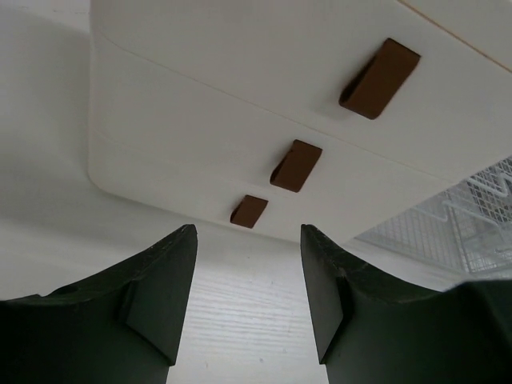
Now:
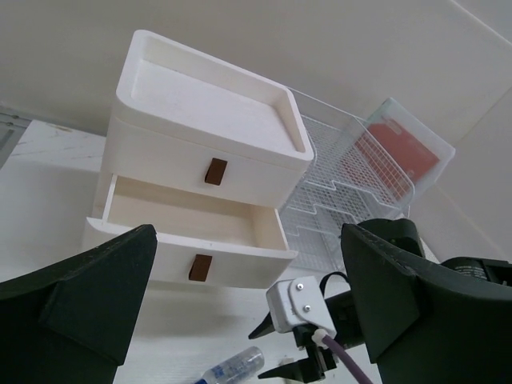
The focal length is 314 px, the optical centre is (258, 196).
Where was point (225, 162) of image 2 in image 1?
[415, 58]
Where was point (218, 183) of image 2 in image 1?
[374, 115]
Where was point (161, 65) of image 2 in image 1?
out of view
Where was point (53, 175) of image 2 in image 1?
[55, 41]
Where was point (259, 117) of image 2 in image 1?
out of view
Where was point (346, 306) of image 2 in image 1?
moved
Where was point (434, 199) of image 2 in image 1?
out of view
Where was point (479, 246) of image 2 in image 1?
out of view
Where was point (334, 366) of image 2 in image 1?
out of view
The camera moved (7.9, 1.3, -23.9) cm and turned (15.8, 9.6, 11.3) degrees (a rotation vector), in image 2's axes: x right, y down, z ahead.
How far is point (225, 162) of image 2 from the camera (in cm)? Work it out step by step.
Same point in image 1: (415, 58)
Lens distortion: small
Without the rotation = (415, 58) rotated by (-15.8, -9.6, -11.3) degrees = (327, 138)
Parallax in x = 327 − 225 = 102 px
Pixels from centre = 327 − 258 = 69 px
Depth = (focal length × move right − pixels from centre × move ahead) ÷ parallax = (314 × 7.9 − 69 × (-23.9)) ÷ 102 = (2480.6 − (-1649.1)) ÷ 102 = 4129.7 ÷ 102 = 40.5 cm
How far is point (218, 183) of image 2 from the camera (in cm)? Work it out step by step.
Same point in image 1: (374, 115)
Lens distortion: small
Without the rotation = (374, 115) rotated by (-15.8, -9.6, -11.3) degrees = (306, 190)
Parallax in x = 306 − 218 = 88 px
Pixels from centre = 306 − 258 = 48 px
Depth = (focal length × move right − pixels from centre × move ahead) ÷ parallax = (314 × 7.9 − 48 × (-23.9)) ÷ 88 = (2480.6 − (-1147.2)) ÷ 88 = 3627.8 ÷ 88 = 41.2 cm
